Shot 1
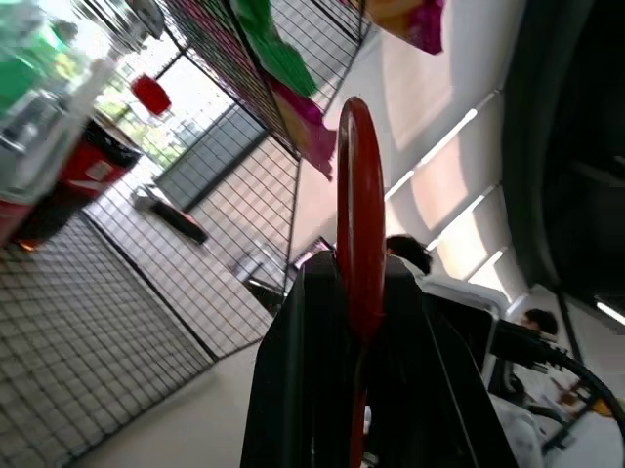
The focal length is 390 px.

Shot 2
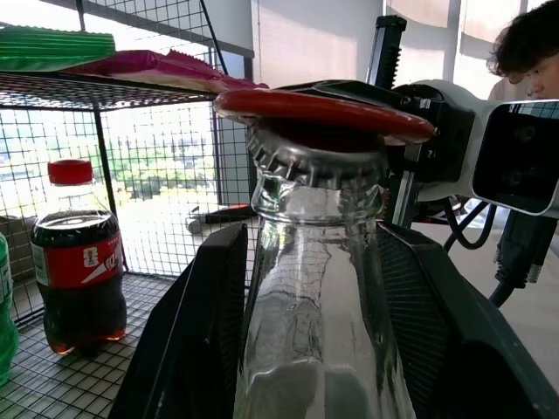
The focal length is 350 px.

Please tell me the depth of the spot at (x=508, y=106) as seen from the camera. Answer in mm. 141 mm
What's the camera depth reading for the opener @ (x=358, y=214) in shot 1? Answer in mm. 66 mm
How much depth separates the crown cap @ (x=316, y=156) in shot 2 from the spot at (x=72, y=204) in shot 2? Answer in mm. 188 mm
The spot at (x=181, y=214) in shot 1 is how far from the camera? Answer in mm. 677 mm
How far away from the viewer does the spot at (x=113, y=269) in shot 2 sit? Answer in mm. 281 mm
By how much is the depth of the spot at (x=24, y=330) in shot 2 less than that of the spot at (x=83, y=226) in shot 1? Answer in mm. 86 mm
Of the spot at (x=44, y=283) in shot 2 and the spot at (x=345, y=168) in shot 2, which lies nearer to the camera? the spot at (x=345, y=168) in shot 2
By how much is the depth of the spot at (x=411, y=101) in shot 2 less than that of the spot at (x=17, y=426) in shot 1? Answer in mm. 26 mm
